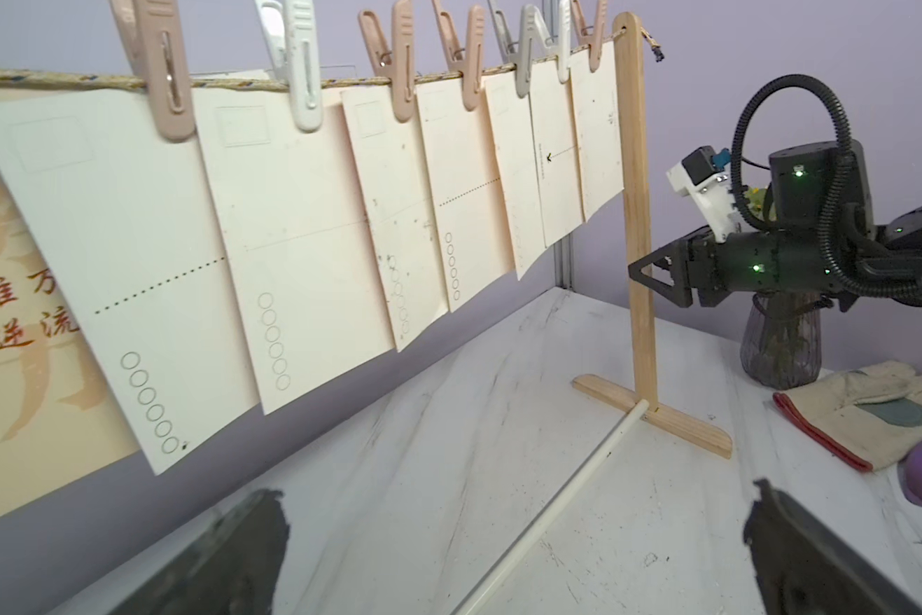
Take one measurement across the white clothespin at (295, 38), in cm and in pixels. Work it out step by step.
True size ≈ 2.0 cm
Edges: (267, 47), (315, 33)
Size in pixels = √((315 - 267)² + (47 - 33)²) = 50 px
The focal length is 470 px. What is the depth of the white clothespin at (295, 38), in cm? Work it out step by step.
Depth = focal length × true size / size in pixels = 470 × 2.0 / 50 = 18.8 cm
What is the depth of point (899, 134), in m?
0.63
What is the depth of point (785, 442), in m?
0.57
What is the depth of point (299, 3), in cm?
19.5
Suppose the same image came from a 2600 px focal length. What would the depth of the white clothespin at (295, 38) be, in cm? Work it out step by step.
Depth = focal length × true size / size in pixels = 2600 × 2.0 / 50 = 104.0 cm
